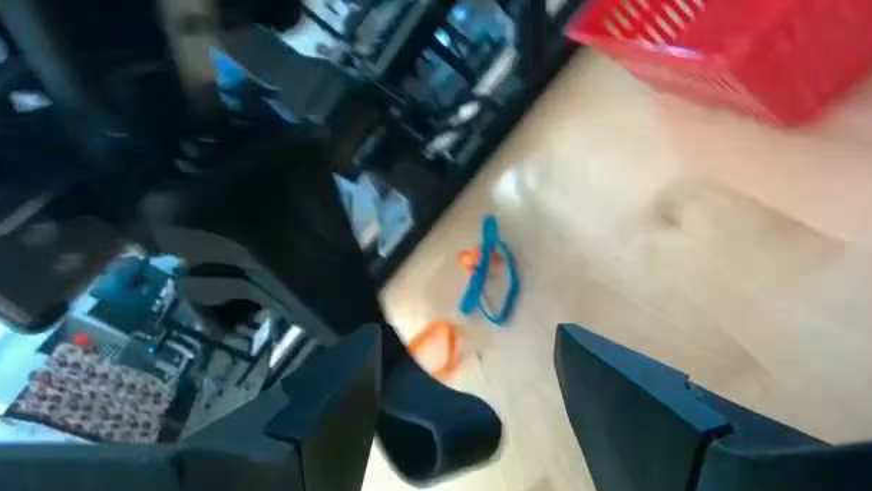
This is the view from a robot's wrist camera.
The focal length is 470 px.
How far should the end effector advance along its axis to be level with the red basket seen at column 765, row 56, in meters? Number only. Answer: 0.080
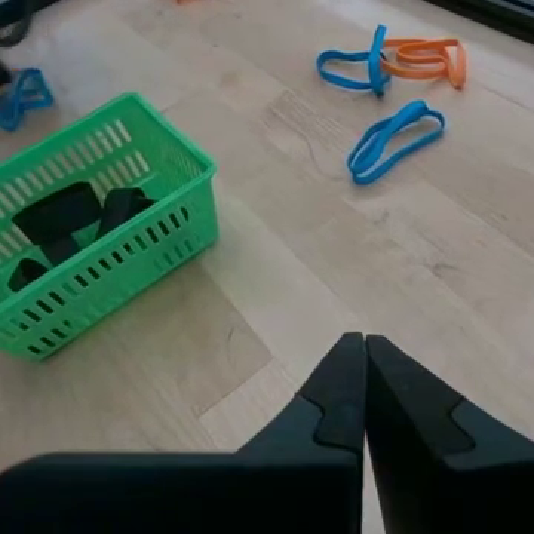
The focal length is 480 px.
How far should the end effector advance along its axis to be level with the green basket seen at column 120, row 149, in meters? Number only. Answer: 0.230
